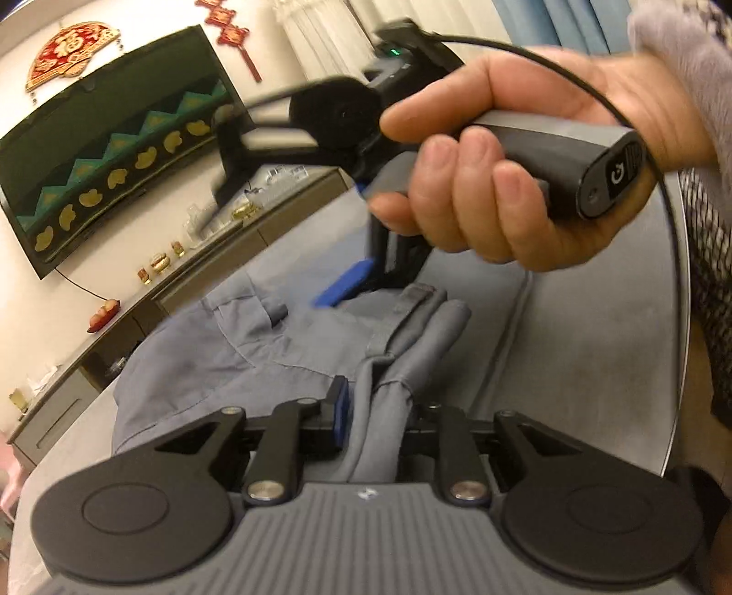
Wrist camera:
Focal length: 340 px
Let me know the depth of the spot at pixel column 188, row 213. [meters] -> 1.499m.
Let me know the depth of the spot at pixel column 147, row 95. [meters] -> 1.202m.
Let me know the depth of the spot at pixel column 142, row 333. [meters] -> 1.439m.
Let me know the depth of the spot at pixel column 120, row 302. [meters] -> 1.421m.
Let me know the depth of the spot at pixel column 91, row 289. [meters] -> 1.316m.
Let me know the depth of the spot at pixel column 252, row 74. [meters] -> 1.596m.
